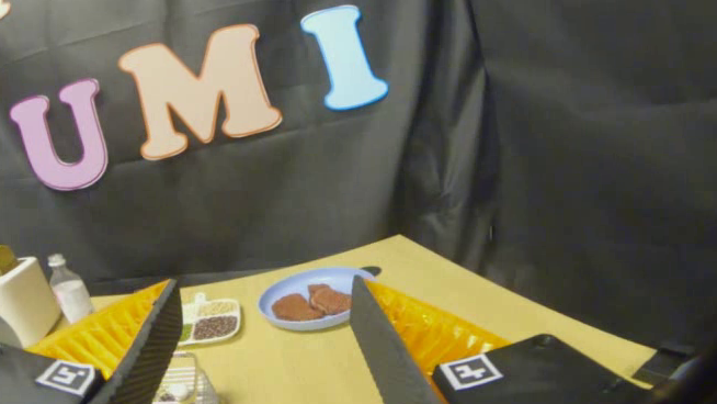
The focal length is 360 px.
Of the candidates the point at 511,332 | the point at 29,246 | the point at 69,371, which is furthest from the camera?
the point at 29,246

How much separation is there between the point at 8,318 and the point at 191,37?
833 millimetres

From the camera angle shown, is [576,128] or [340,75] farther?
[340,75]

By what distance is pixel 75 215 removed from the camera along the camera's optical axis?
0.736 m

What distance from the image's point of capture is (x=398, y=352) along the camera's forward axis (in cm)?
9.6

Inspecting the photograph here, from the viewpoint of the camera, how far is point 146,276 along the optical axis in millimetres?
840

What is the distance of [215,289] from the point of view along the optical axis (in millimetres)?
683

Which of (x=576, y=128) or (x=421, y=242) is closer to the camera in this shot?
(x=576, y=128)

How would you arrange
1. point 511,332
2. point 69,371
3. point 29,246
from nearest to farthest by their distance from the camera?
1. point 69,371
2. point 511,332
3. point 29,246

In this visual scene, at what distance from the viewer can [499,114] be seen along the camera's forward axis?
0.892m

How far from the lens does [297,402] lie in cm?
35.2

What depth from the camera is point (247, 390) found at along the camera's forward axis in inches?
14.72

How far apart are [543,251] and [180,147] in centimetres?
99.1

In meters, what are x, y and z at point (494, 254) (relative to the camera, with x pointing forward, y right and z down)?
(1.025, 0.415, 0.190)

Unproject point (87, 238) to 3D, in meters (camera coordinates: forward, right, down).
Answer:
(0.762, -0.706, 0.149)

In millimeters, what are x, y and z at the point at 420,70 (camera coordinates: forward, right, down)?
(833, 167, -362)

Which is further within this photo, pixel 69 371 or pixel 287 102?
pixel 287 102

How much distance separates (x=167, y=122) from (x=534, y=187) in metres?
0.947

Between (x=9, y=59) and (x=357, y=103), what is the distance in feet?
3.238

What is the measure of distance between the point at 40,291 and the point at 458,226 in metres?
0.994

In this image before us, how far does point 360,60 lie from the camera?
0.830 metres

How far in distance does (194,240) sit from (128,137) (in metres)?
0.348

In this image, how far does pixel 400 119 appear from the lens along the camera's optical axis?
0.850 metres
